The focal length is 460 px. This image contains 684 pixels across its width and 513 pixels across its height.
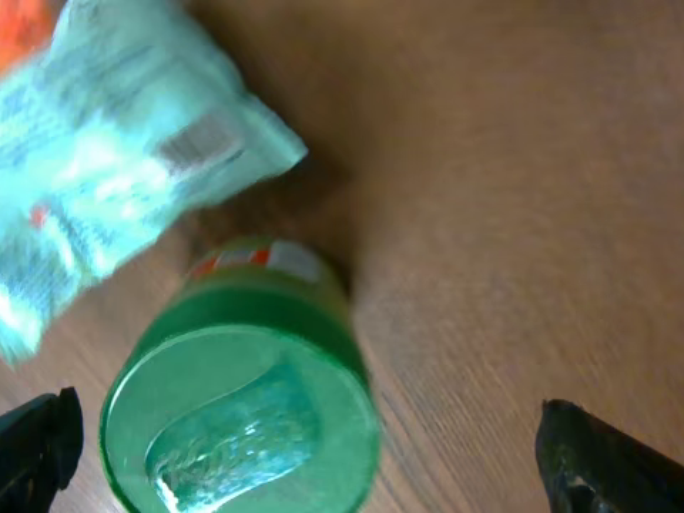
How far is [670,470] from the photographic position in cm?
7.0

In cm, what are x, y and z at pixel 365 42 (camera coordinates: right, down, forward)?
(0.8, -7.5, 16.3)

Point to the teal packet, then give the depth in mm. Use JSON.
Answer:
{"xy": [60, 170], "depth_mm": 129}

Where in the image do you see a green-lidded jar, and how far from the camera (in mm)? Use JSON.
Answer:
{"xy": [238, 406], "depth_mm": 101}

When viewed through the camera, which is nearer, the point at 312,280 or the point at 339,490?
the point at 339,490

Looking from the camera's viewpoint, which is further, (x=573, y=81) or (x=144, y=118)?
(x=573, y=81)

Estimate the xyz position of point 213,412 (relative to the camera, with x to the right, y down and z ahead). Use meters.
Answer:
(-0.029, 0.035, 0.100)

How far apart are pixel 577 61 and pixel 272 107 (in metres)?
0.11

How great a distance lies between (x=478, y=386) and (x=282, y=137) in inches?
5.29

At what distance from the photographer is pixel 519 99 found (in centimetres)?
17.5

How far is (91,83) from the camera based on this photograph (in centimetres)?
12.0

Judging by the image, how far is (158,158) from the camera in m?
0.13

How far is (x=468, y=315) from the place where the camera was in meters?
0.20

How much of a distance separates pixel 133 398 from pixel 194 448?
0.71 inches

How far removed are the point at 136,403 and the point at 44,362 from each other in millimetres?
114

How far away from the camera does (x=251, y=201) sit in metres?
0.17

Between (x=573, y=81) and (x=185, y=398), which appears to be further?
(x=573, y=81)

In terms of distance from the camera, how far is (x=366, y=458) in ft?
0.35

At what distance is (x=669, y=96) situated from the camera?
0.18 meters
